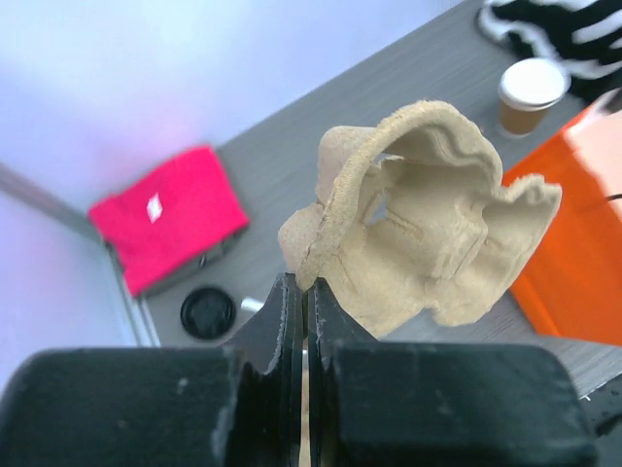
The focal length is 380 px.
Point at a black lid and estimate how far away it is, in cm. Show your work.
Location: (208, 310)
Endpoints: (181, 313), (235, 313)
Size in the image = 235 - 181 = 54 px
True size ≈ 9.0 cm
Depth = focal length × true size / size in the image = 380 × 9.0 / 54 = 63.3 cm
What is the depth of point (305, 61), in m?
0.742
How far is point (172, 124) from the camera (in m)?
0.700
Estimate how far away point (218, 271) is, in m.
0.679
